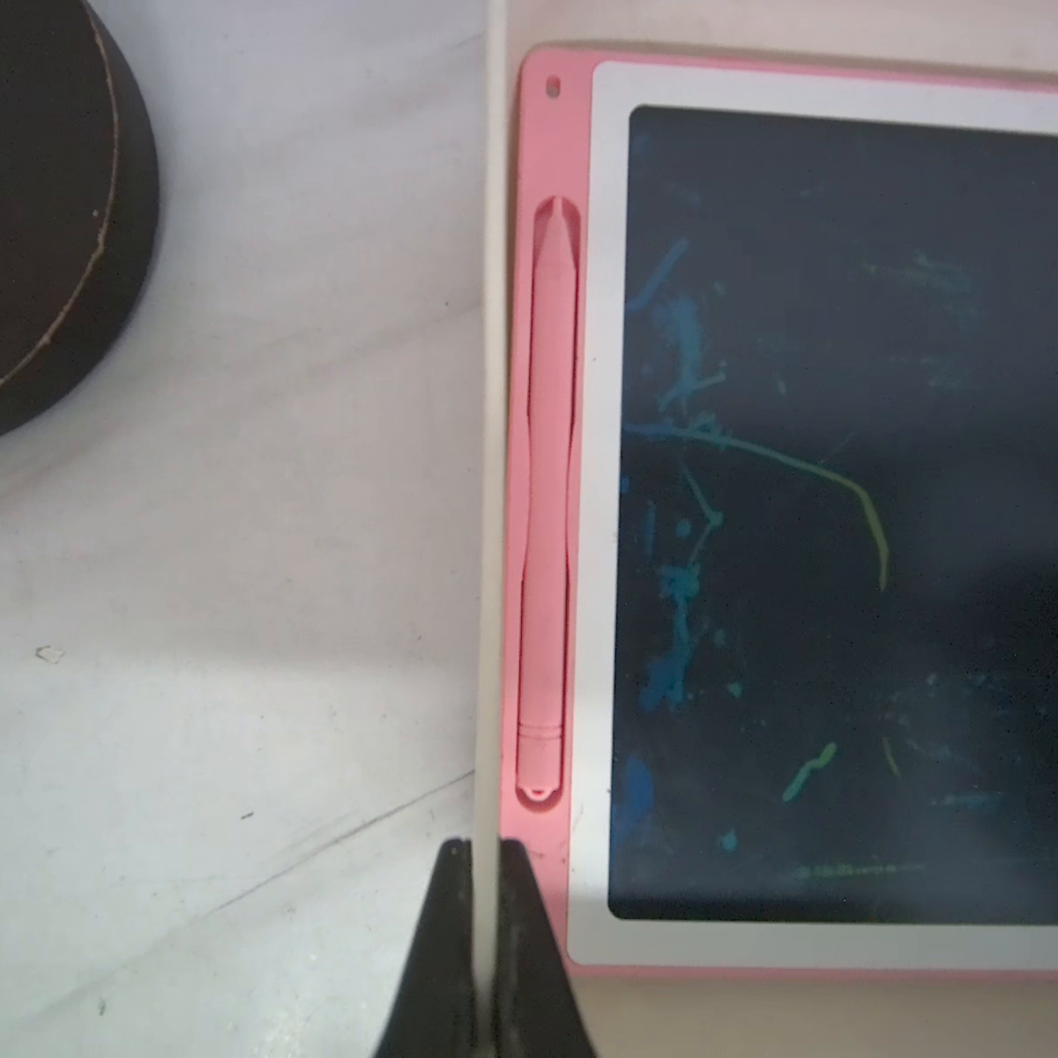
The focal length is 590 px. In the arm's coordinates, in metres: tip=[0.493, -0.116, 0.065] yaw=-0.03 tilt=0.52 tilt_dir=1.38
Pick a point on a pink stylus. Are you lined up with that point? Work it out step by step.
Pink stylus: at (555, 258)
Spot straight below the gripper: (453, 764)
Gap right in the image ≈ 0.019 m
Gap up in the image ≈ 0.104 m
Image right, in the arm's axes = (cos(yaw), sin(yaw)) = (cos(-0.03), sin(-0.03)) = (1.000, -0.030)
Image up, in the arm's axes = (-sin(yaw), cos(yaw)) = (0.030, 1.000)
Move = gap right × image right + gap up × image up = 0.019 × (1.000, -0.030) + 0.104 × (0.030, 1.000) = (0.022, 0.103) m
Target = tip + move = (0.493, -0.116) + (0.022, 0.103) = (0.515, -0.013) m
Distance to move = √(0.022² + 0.103²) = 0.105 m
Lined up (within 0.02 m)? 0.105 ≥ 0.02, so no
